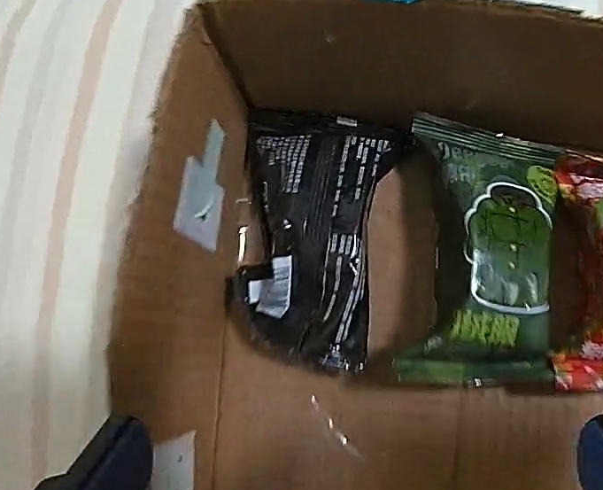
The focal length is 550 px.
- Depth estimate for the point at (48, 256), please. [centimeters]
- 29.9 cm
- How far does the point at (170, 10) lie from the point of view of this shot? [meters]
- 0.316 m
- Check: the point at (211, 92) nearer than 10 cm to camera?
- no
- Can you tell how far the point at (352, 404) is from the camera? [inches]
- 10.0 in
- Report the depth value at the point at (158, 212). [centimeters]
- 19.1 cm
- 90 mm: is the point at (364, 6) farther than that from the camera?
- yes
